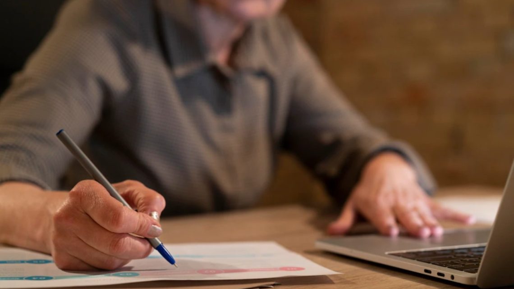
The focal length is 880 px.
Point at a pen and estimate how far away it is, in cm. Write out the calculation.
Position in the image: (107, 186)
Opposite edges: (59, 130), (177, 266)
Size in the image = √((177 − 59)² + (266 − 130)²) = 180 px
True size ≈ 16.2 cm
Distance = focal length × true size / size in the image = 880 × 16.2 / 180 = 79.2 cm
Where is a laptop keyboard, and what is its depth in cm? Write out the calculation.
Position in the image: (448, 258)
Opposite edges: (389, 254), (480, 259)
Size in the image = √((480 − 389)² + (259 − 254)²) = 91 px
True size ≈ 8.9 cm
Distance = focal length × true size / size in the image = 880 × 8.9 / 91 = 86.1 cm
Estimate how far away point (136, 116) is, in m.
1.236
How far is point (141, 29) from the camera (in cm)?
124.1
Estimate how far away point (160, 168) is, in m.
1.272
